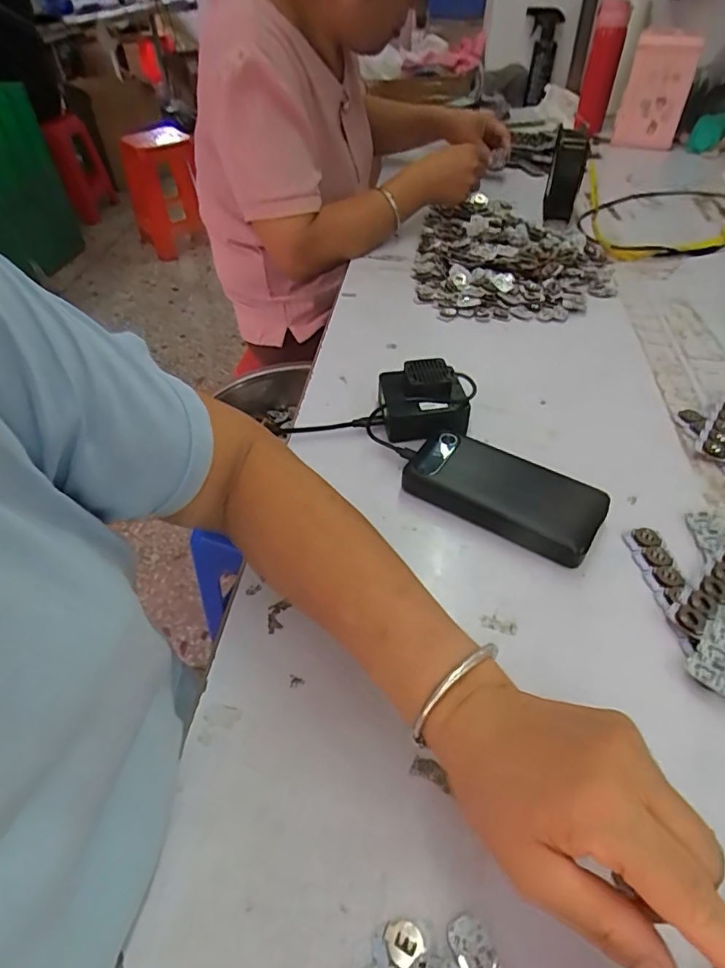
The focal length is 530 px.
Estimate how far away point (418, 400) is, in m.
0.480
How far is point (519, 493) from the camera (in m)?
0.423
